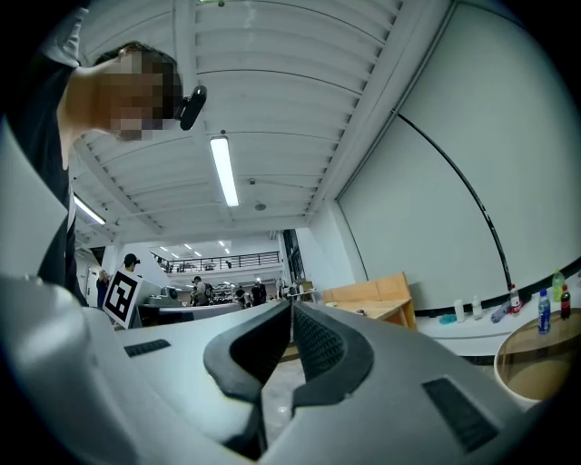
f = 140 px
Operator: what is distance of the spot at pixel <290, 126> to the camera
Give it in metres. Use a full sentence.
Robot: Looking through the camera, the spot at pixel <290, 126> is about 1.489 metres away.
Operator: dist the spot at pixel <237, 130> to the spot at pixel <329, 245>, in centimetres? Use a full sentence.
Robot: The real-world distance between the spot at pixel <237, 130> and the spot at pixel <329, 245> is approximately 245.3 centimetres.
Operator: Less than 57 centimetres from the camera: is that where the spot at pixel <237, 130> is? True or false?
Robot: false
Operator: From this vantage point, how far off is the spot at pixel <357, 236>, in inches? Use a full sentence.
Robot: From where the picture was taken, the spot at pixel <357, 236> is about 85.4 inches away.
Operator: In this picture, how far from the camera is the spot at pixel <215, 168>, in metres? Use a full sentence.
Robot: The spot at pixel <215, 168> appears at a camera distance of 1.468 metres.
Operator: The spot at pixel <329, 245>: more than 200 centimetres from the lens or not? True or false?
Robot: true
